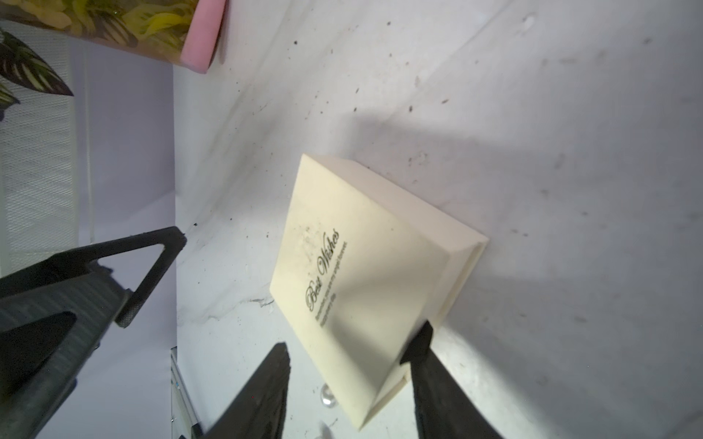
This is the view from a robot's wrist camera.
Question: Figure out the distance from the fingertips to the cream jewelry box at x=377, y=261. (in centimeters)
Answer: 3.7

